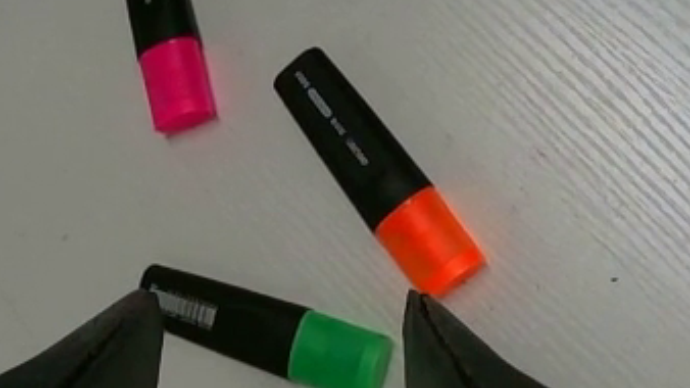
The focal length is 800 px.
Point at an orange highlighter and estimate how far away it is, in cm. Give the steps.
Location: (388, 190)
Endpoints: (292, 63), (459, 283)
Apparent size = √((459 − 292)² + (283 − 63)²) = 276 px
Physical size ≈ 10.5 cm
Depth = focal length × physical size / apparent size = 800 × 10.5 / 276 = 30.4 cm
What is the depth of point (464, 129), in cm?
29.0
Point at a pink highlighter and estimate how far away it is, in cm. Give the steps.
Location: (162, 19)
Endpoints: (130, 19), (190, 5)
Apparent size = √((190 − 130)² + (19 − 5)²) = 62 px
Physical size ≈ 2.6 cm
Depth = focal length × physical size / apparent size = 800 × 2.6 / 62 = 33.5 cm
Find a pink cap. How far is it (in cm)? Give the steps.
Location: (176, 78)
Endpoints: (167, 42), (187, 127)
Apparent size = √((187 − 167)² + (127 − 42)²) = 87 px
Physical size ≈ 3.5 cm
Depth = focal length × physical size / apparent size = 800 × 3.5 / 87 = 32.2 cm
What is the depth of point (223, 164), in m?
0.325
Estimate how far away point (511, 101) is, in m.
0.285
